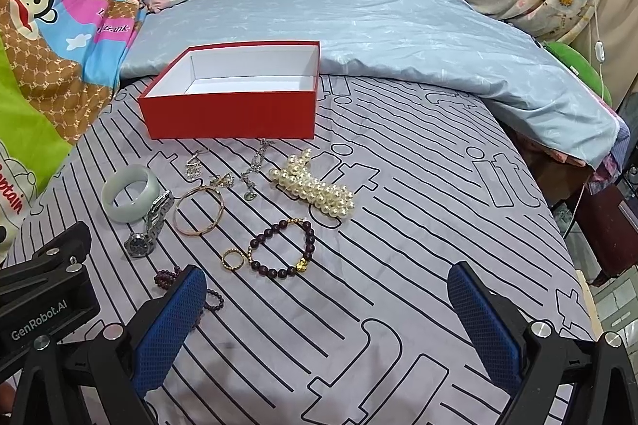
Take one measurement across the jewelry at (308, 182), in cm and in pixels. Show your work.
Actual size: about 7.9 cm
Endpoints: (287, 160), (341, 217)
Apparent size = sqrt((341 - 287)^2 + (217 - 160)^2) = 79 px
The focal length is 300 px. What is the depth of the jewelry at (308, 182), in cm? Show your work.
Depth = focal length * actual size / apparent size = 300 * 7.9 / 79 = 30.0 cm
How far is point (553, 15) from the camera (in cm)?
79.2
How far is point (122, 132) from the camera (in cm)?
36.3
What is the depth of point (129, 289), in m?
0.213
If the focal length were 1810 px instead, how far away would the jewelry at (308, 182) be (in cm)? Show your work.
Depth = focal length * actual size / apparent size = 1810 * 7.9 / 79 = 181.0 cm
